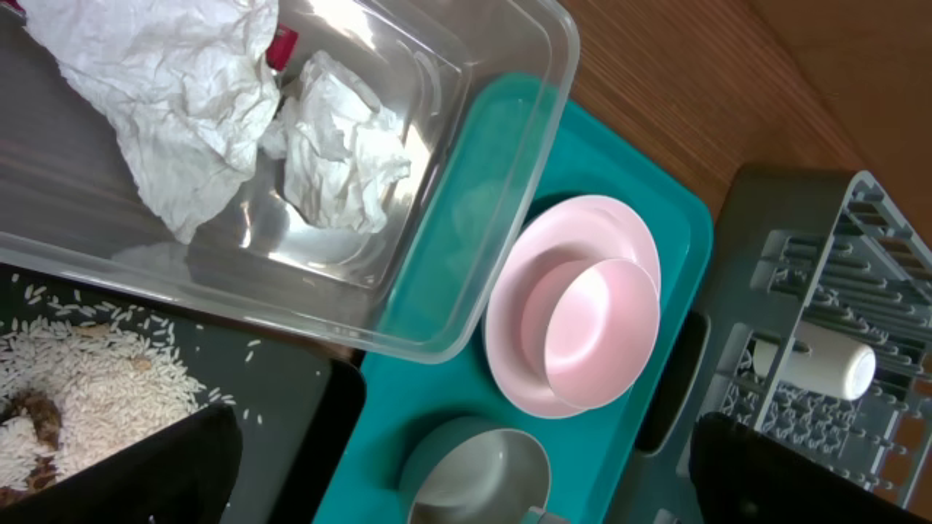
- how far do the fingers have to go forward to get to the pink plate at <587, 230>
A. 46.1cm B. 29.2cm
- B
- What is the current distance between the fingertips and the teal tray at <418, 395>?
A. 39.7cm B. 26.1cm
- B
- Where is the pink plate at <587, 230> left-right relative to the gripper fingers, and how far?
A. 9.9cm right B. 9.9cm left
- A
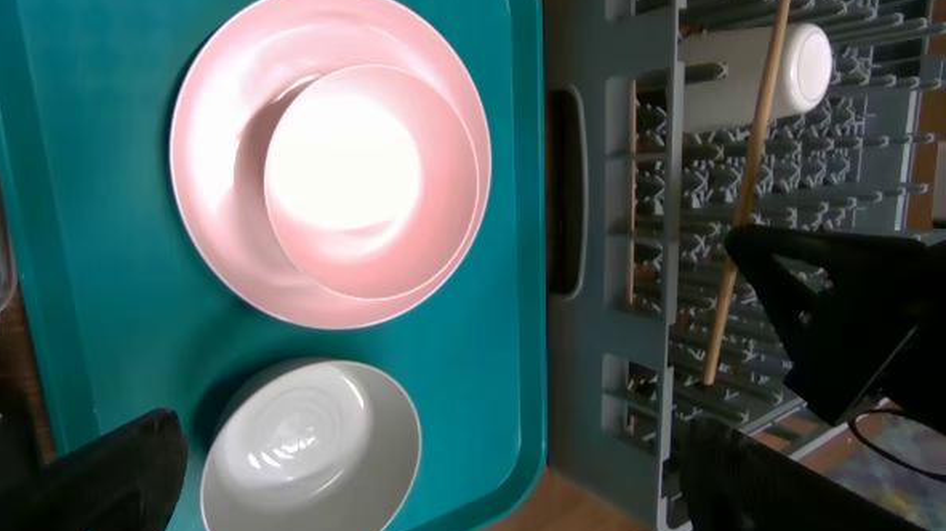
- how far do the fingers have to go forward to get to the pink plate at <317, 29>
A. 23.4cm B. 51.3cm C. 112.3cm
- A
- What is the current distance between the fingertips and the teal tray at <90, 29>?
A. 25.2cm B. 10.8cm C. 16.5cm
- A
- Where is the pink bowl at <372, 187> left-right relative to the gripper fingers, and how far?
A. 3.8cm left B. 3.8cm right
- A
